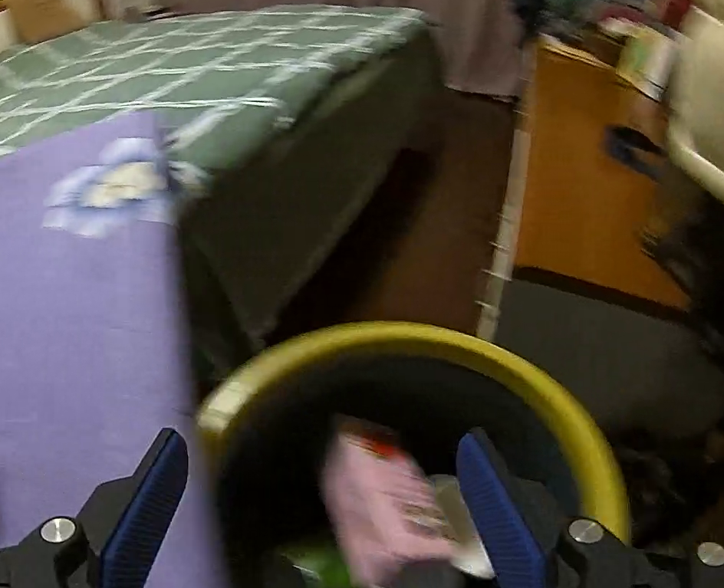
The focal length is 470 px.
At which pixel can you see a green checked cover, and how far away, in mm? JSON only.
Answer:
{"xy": [172, 69], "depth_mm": 1269}

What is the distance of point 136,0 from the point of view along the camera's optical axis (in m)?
2.59

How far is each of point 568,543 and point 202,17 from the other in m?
2.59

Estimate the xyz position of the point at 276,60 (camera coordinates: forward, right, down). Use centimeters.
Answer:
(116.5, -22.1, -64.1)

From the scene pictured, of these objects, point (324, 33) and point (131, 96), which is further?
point (324, 33)

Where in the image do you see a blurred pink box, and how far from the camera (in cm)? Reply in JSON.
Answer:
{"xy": [378, 507], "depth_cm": 25.4}

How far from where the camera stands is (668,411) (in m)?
0.58

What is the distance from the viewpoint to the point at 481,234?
63.96 inches

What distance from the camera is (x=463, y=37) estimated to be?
2401 millimetres

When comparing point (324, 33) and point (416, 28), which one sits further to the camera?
point (416, 28)

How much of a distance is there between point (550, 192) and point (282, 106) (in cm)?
55.5

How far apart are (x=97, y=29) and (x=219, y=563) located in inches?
109.79

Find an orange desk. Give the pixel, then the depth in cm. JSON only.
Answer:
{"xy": [577, 184], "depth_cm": 70.1}

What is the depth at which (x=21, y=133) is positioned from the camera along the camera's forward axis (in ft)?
3.28

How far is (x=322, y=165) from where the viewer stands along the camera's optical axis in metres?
1.05

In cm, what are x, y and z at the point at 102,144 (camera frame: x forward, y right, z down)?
(38.5, -24.4, -14.7)

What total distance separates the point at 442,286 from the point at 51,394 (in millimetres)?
1297

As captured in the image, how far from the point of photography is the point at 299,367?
0.913ft

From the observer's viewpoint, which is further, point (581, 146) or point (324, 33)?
point (324, 33)

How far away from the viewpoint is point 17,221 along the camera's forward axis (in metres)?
0.32
